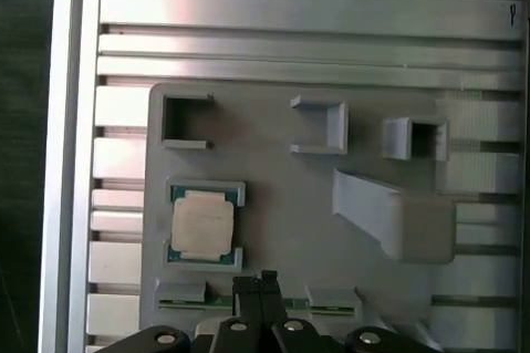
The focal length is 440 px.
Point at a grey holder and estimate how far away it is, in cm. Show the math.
Pixel: (413, 222)
Endpoints: (384, 251), (400, 189)
Span in the image = √((400 - 384)² + (251 - 189)²) = 64 px
Real span ≈ 2.9 cm
Distance from the camera = focal length × real span / span in the image = 440 × 2.9 / 64 = 19.9 cm
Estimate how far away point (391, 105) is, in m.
0.33
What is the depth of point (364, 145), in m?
0.33
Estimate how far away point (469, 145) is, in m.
0.34
